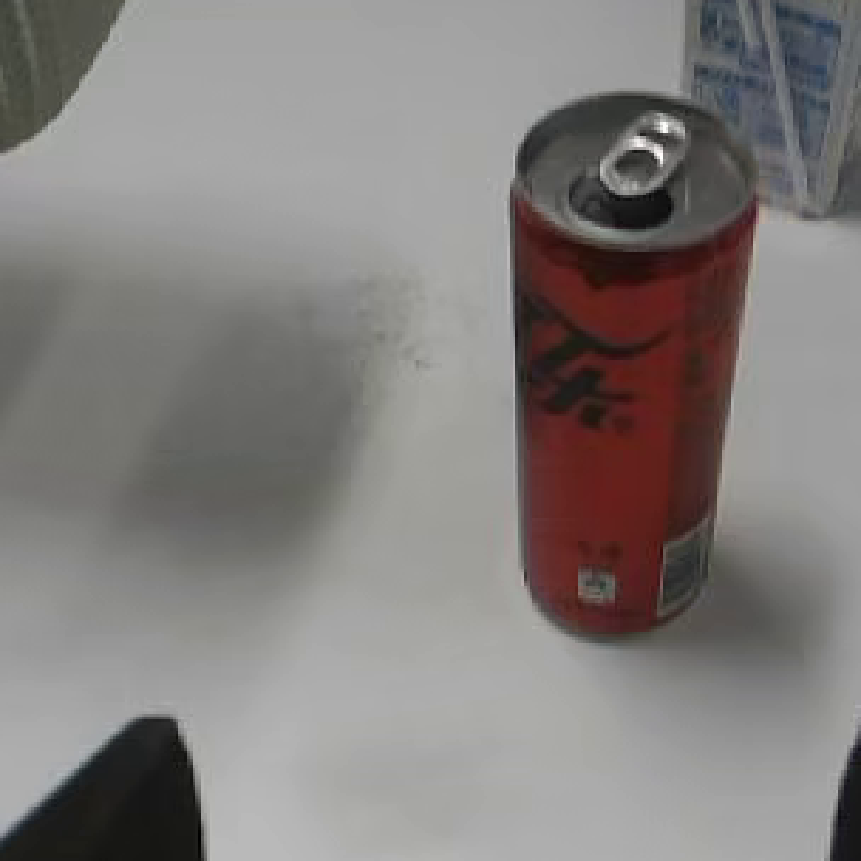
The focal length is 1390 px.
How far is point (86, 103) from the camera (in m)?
0.570
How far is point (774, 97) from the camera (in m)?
0.486
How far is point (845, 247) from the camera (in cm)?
50.3
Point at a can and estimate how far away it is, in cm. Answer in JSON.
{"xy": [635, 188], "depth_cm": 29.7}
